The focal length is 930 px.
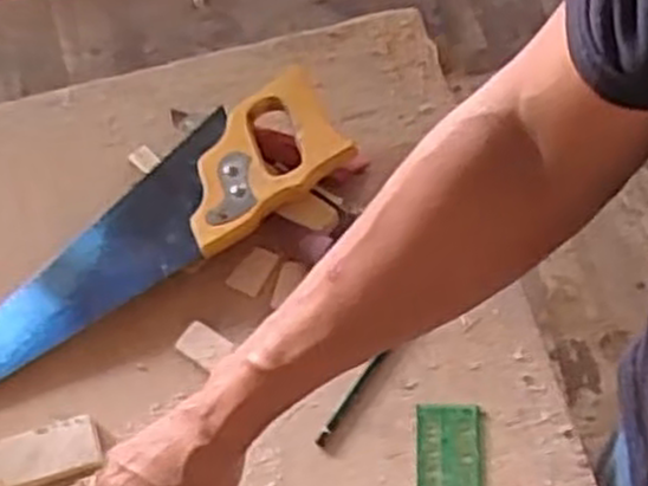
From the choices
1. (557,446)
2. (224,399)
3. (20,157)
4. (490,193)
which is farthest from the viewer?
(20,157)

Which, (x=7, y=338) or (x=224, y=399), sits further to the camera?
(x=7, y=338)

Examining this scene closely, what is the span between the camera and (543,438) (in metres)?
0.65

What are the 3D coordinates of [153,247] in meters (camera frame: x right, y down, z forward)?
(-0.131, 0.004, 0.708)

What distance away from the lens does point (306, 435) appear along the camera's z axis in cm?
65.7

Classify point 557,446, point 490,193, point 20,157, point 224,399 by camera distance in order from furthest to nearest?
1. point 20,157
2. point 557,446
3. point 224,399
4. point 490,193

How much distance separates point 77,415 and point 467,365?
0.29 metres

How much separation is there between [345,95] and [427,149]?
34.8cm

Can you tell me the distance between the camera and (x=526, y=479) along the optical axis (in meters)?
0.64

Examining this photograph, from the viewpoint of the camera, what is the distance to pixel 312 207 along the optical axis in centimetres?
72.0

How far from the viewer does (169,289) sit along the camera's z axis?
28.05 inches

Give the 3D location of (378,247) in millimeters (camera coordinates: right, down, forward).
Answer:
(28, 3, 471)

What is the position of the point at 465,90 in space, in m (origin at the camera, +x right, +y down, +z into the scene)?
(0.252, -0.269, 1.711)

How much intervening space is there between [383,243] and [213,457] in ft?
0.53

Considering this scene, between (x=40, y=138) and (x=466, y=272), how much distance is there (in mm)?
453

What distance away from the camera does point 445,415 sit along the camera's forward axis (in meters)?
0.66

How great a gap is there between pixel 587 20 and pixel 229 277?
412mm

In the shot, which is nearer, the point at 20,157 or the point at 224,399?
the point at 224,399

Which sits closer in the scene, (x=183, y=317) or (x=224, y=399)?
(x=224, y=399)

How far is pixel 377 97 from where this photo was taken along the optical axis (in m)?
0.79

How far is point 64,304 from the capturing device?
69.9 centimetres

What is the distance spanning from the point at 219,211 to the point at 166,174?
0.06 metres

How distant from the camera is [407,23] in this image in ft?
2.72
